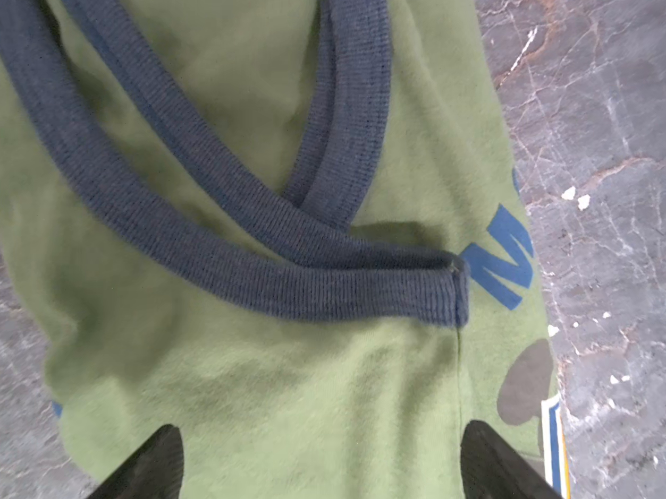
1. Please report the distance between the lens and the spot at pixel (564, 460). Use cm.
Approximately 14.8 centimeters
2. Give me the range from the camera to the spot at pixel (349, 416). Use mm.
Approximately 129 millimeters
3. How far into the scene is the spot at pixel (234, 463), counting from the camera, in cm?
Approximately 12.4 centimeters
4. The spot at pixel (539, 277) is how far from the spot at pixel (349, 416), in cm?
Approximately 8.6 centimeters
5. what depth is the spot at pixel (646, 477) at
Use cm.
Approximately 16.4 centimeters
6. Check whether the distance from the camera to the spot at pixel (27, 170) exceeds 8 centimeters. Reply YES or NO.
YES
